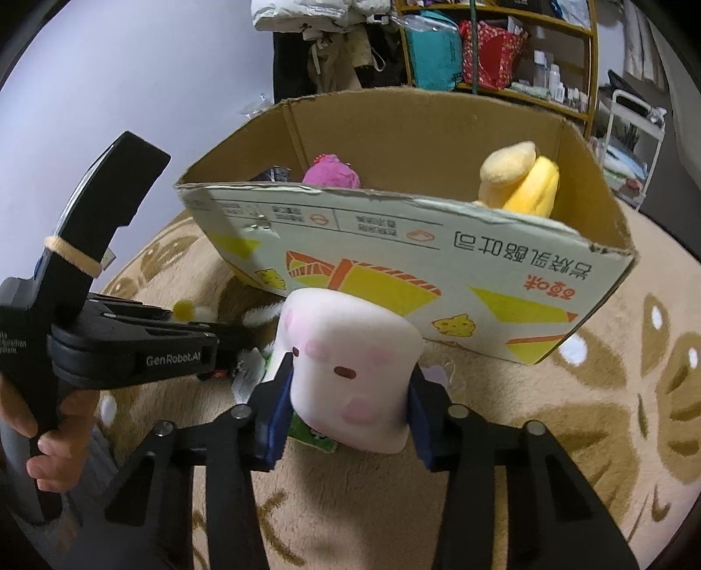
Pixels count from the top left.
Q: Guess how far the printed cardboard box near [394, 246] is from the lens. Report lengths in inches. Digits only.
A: 4.2
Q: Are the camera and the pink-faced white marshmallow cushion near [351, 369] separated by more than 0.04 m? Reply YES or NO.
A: YES
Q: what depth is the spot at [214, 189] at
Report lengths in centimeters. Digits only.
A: 12.0
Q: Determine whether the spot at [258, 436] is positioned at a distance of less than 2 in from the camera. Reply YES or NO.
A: NO
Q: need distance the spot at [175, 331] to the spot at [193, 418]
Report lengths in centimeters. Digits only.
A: 10.5
